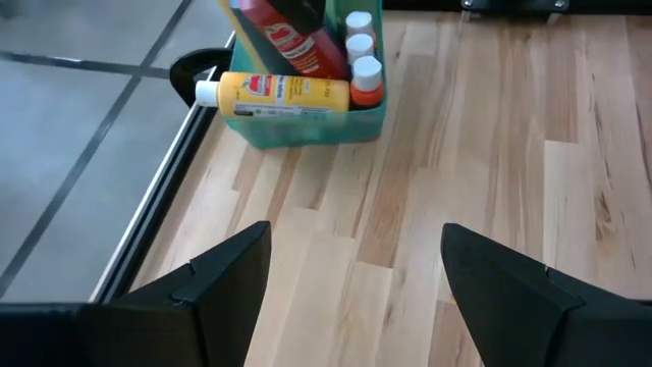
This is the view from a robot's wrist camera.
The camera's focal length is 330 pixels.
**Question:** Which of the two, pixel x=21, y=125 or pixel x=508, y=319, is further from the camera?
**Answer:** Pixel x=21, y=125

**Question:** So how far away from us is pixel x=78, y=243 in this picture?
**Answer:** 1.416 metres

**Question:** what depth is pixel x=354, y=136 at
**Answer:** 0.382 metres

